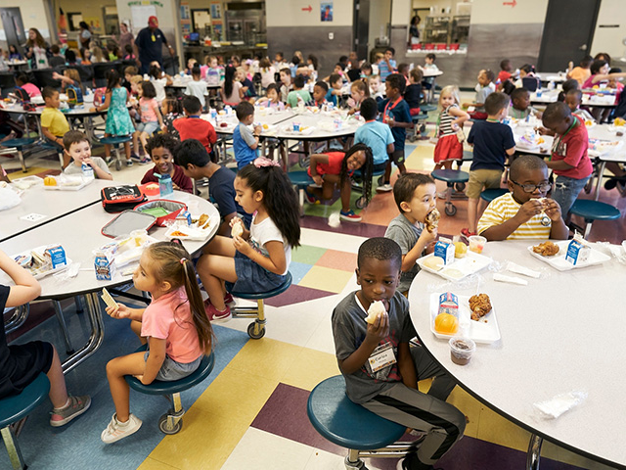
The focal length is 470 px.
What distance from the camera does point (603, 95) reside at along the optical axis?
8.12 metres

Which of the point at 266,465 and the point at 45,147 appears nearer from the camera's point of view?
the point at 266,465

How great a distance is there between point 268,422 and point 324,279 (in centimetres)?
167

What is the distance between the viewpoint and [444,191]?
6203 millimetres

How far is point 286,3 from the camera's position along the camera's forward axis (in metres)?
15.0

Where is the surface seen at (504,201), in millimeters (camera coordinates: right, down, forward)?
(1198, -212, 2969)

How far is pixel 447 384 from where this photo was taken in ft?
7.54

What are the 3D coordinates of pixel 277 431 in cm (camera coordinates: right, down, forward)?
(-20, 108, 256)

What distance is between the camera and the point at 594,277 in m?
2.44

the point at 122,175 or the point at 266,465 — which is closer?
the point at 266,465

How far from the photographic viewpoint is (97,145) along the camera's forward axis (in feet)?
27.9

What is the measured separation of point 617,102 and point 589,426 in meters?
7.92

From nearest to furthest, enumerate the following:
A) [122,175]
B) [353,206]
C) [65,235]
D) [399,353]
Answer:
[399,353] → [65,235] → [353,206] → [122,175]

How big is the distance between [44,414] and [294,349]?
1.56m

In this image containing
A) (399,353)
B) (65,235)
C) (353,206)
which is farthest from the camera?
(353,206)

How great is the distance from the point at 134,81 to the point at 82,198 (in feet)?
19.5

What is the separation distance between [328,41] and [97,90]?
922cm

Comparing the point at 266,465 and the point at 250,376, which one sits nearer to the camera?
the point at 266,465

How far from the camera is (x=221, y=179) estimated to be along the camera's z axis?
3.63 metres

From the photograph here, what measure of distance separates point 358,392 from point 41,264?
1.77 metres

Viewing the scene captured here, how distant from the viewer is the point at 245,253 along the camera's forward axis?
2828 millimetres

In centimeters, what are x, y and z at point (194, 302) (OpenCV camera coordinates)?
(-56, 32, 219)

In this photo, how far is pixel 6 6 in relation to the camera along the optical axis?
57.4 ft
